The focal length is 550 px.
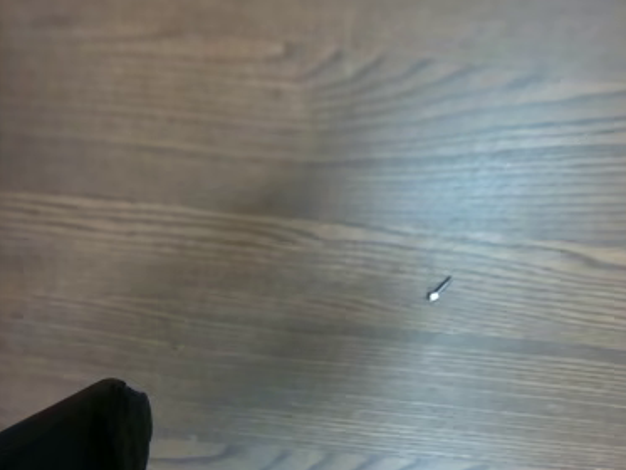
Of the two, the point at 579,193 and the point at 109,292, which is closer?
the point at 579,193

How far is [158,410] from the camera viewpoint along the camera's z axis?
406 mm

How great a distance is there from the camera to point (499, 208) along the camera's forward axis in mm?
375

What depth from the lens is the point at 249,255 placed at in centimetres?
39.6

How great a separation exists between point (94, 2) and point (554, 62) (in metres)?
0.328

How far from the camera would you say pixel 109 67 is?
0.404m

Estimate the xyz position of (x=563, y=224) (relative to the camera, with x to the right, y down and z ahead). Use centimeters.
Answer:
(18.0, -0.8, 37.0)

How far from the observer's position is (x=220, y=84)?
395 millimetres

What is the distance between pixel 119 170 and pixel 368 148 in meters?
0.174

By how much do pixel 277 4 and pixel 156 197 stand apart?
160mm

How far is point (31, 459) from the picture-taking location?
77 millimetres

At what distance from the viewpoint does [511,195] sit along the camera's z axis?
37.4 centimetres

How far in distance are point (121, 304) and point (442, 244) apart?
0.749ft

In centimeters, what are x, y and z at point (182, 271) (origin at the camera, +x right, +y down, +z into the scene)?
(-8.9, 2.5, 40.1)

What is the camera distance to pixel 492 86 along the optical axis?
0.374 metres

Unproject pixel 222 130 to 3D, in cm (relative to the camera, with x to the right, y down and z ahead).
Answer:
(-6.2, -7.4, 39.6)

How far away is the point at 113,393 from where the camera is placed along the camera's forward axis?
0.096 metres

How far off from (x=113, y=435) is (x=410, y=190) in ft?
1.018

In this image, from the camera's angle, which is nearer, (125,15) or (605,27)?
(605,27)

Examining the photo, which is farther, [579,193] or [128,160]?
[128,160]

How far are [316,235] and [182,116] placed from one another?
0.412 feet
